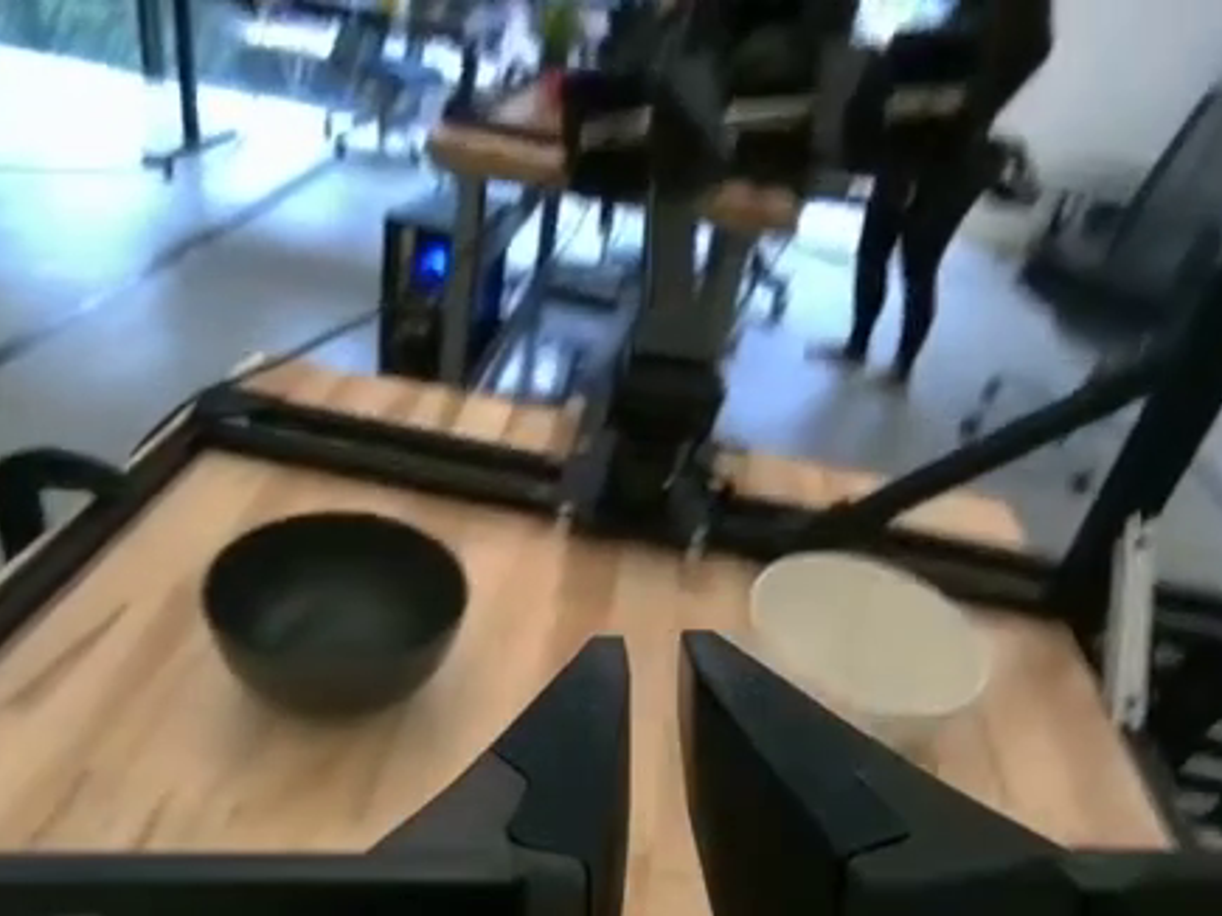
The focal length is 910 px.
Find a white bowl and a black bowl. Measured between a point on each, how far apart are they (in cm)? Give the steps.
White bowl: pixel (866, 636), depth ~ 62.0 cm
Black bowl: pixel (335, 591), depth ~ 58.1 cm
Gap in the image plane ~ 35.4 cm
Depth gap = 62.0 - 58.1 = 3.9 cm
Distance = sqrt(gap in the image plane**2 + depth gap**2) = sqrt(35.4**2 + 3.9**2) = 35.6 cm
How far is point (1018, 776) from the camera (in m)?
0.588
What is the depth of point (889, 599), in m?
0.621
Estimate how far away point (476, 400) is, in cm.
90.6
